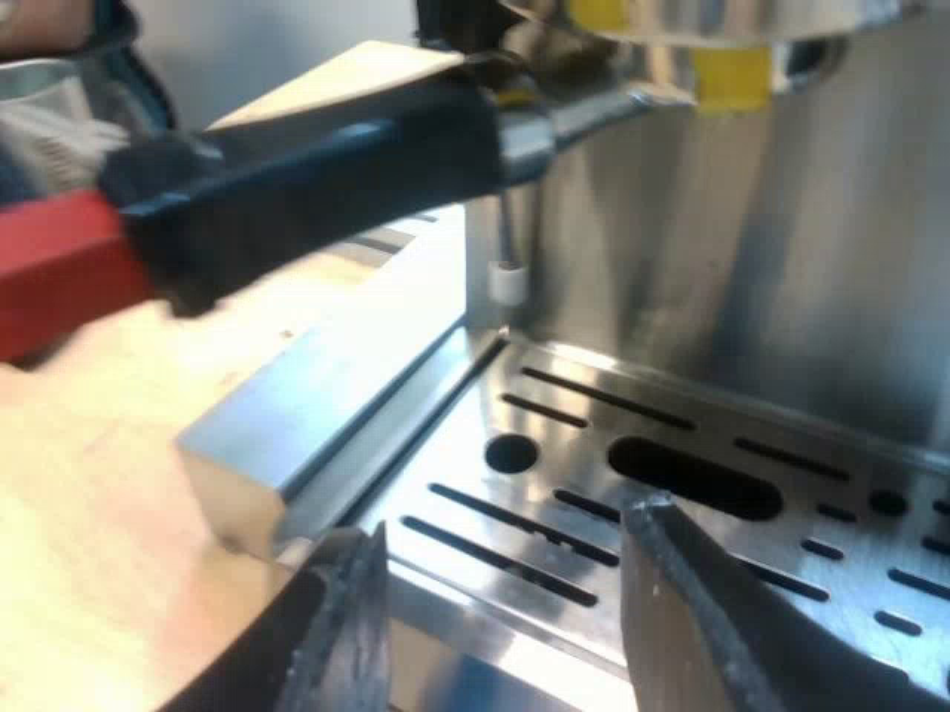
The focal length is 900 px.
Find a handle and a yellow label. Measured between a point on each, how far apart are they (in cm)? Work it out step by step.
Handle: pixel (229, 203), depth ~ 16.6 cm
Yellow label: pixel (734, 77), depth ~ 18.3 cm
Difference across the image ~ 10.1 cm
Depth difference = 18.3 - 16.6 = 1.7 cm
Distance = sqrt(difference across the image**2 + depth difference**2) = sqrt(10.1**2 + 1.7**2) = 10.2 cm
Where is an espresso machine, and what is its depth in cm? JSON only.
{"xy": [634, 408], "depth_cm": 31.5}
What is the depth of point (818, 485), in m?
0.280
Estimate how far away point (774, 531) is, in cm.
26.7
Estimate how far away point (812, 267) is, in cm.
27.0
